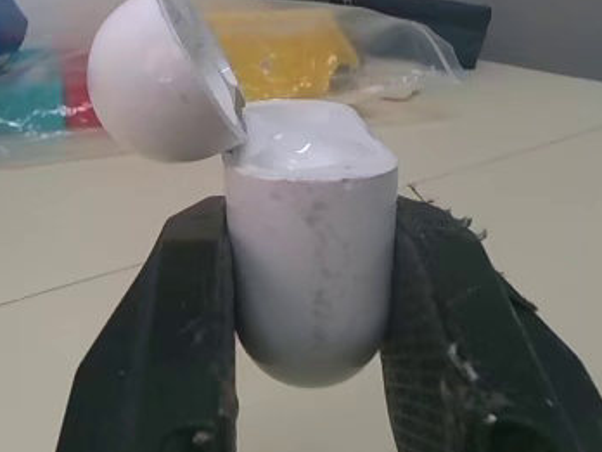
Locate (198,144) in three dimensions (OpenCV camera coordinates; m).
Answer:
(-0.012, -0.009, 0.075)

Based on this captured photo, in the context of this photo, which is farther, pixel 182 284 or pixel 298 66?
pixel 298 66

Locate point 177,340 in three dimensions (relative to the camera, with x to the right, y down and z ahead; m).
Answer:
(-0.012, 0.011, 0.064)

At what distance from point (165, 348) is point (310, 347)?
2.1 centimetres

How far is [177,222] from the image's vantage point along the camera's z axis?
8.2 centimetres

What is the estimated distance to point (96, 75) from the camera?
0.072 metres

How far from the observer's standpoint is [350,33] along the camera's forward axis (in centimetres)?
55.3

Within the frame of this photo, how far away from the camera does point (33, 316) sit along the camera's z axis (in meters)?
0.234

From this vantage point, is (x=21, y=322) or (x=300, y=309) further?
(x=21, y=322)

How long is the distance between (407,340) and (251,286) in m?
0.018

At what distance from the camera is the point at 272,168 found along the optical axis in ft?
0.244

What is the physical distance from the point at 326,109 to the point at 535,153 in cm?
39.2

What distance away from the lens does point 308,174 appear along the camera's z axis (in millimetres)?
73

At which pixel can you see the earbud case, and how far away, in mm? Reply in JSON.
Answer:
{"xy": [312, 272], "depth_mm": 76}

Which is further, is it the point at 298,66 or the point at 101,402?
the point at 298,66

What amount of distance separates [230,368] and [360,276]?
0.066 ft

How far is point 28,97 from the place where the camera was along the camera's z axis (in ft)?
1.408

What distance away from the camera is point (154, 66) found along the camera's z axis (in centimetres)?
6.9
